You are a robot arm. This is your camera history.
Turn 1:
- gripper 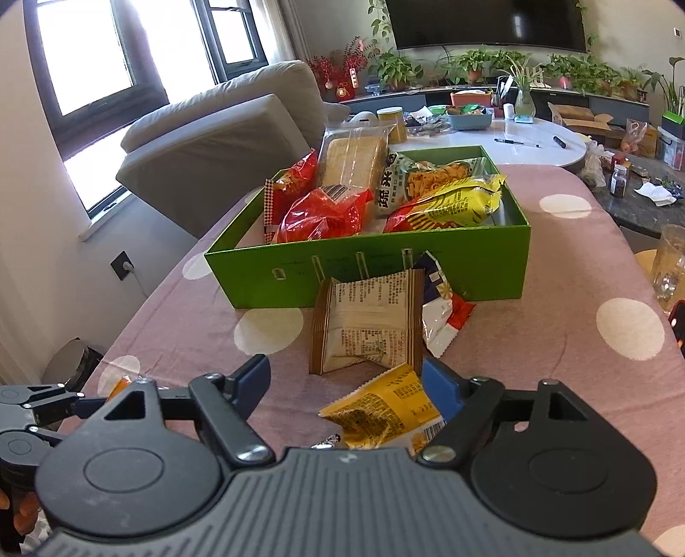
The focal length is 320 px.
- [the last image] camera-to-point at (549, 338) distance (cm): 19.7
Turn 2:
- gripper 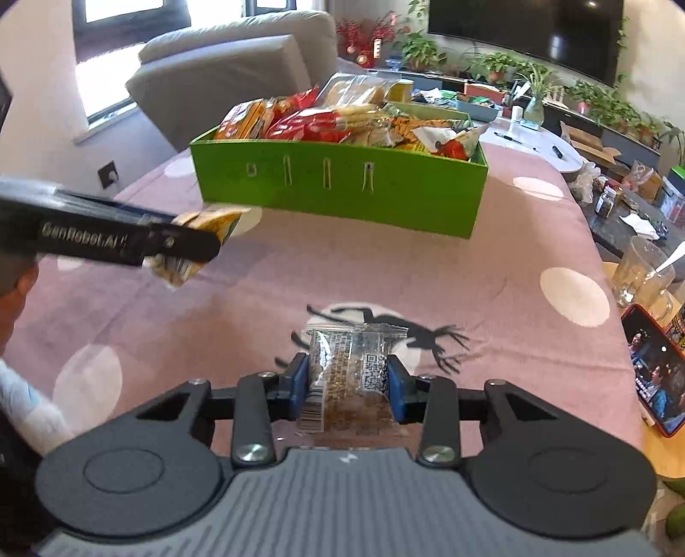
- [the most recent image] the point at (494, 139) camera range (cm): 79.1
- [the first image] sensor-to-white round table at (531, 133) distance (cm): 84.1
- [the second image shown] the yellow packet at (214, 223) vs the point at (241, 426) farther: yellow packet at (214, 223)
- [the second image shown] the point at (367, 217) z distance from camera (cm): 26.9
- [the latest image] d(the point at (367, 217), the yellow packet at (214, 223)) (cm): 13.8
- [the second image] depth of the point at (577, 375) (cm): 15.8
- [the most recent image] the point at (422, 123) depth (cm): 32.0
